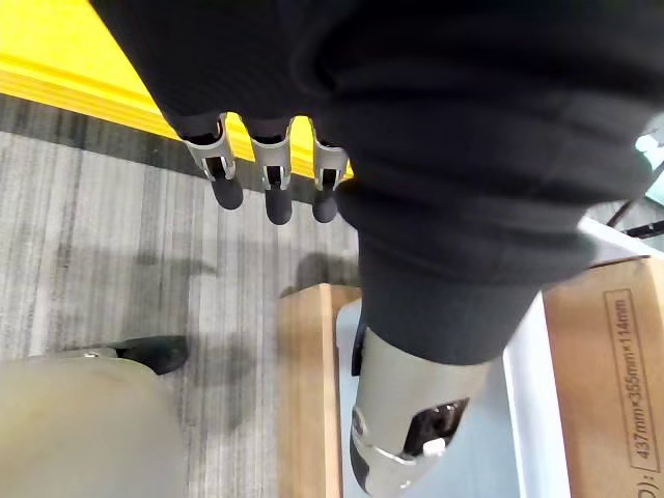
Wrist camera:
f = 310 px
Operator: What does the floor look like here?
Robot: Grey with streaky stripes
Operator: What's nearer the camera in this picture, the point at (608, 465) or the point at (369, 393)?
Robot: Going with the point at (369, 393).
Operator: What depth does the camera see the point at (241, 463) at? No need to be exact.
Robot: Maybe 608 mm.
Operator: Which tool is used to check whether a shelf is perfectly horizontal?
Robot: A spirit level
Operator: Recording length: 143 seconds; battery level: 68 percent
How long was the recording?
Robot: 143 seconds
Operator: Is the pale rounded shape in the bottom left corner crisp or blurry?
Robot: Blurry
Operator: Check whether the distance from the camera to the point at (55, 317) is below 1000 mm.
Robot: Yes
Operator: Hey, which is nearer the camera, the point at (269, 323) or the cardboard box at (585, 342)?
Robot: The cardboard box at (585, 342), by the look of it.
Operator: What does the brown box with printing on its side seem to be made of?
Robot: Cardboard
